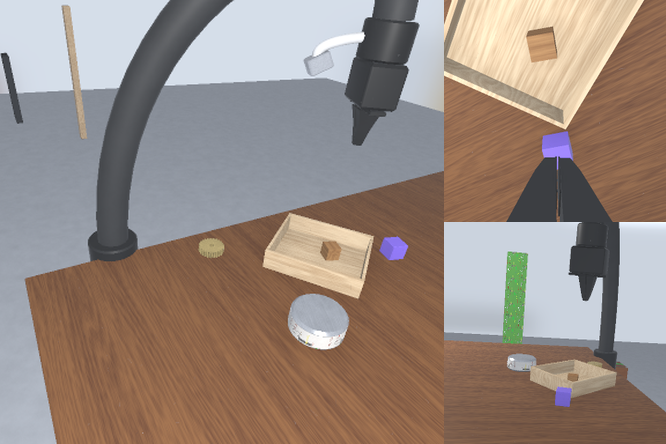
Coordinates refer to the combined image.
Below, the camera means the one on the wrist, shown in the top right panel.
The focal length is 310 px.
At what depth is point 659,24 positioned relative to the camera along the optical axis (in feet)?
1.08

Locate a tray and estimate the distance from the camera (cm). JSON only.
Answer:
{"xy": [536, 0], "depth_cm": 31.4}

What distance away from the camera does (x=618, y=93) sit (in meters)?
0.36

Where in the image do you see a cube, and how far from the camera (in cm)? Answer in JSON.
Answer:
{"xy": [541, 45], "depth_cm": 30.7}

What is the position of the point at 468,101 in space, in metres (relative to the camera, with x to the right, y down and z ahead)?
(-0.104, -0.011, 0.367)

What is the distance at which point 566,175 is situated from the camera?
11.9cm

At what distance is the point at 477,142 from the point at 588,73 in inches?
6.67

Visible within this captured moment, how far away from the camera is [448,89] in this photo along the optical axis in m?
0.36

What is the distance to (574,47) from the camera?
0.34 metres

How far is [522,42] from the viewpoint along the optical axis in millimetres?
333

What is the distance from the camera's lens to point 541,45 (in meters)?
0.31

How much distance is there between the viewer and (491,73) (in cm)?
34.8

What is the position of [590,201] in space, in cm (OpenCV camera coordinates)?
(1.2, 3.1, 10.4)

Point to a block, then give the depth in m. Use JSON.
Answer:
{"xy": [557, 145], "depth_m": 0.360}
